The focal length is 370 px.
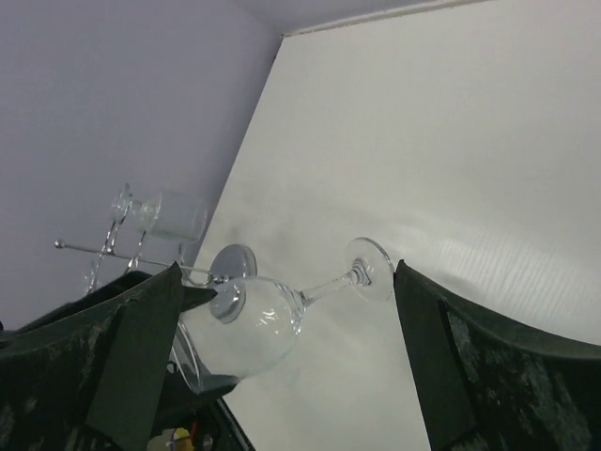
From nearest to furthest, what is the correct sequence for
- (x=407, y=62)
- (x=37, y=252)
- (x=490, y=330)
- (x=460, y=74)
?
(x=490, y=330) < (x=460, y=74) < (x=407, y=62) < (x=37, y=252)

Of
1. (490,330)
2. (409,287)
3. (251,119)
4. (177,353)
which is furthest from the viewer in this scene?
(251,119)

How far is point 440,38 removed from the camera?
49.7 cm

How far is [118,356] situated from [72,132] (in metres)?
0.758

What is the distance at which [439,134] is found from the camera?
0.459m

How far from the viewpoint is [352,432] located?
0.440m

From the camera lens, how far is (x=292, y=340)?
0.298 metres

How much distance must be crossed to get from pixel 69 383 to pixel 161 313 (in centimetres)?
4.8

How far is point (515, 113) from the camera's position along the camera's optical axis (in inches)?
15.57

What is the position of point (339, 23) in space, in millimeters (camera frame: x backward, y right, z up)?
(-682, 68, 379)

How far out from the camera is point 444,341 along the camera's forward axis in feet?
0.313

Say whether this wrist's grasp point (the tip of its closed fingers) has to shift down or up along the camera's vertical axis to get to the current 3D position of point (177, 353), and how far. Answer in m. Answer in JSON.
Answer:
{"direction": "down", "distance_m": 0.072}

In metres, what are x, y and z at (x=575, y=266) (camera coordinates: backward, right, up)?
(-0.321, 0.239, -0.034)

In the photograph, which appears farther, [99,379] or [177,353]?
[177,353]

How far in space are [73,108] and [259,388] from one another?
61.9cm

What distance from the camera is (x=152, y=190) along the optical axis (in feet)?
2.708

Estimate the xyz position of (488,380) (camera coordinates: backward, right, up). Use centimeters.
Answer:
(-7.3, 3.7, -3.0)

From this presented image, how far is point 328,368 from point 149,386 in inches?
16.13

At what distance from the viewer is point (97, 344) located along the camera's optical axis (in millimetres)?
89

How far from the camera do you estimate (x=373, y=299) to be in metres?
0.468

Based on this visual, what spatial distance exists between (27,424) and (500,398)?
0.088 metres

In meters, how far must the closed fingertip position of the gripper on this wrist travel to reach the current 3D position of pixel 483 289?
0.296

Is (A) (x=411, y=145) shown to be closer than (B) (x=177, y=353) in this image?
No

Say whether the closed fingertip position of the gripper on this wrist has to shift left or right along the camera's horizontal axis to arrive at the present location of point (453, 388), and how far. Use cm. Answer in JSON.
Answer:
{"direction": "right", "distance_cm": 4.3}

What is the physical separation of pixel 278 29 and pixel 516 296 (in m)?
0.769

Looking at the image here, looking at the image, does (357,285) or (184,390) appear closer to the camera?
(184,390)

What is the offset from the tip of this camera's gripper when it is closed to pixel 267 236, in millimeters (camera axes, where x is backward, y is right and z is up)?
(-527, -60, 4)
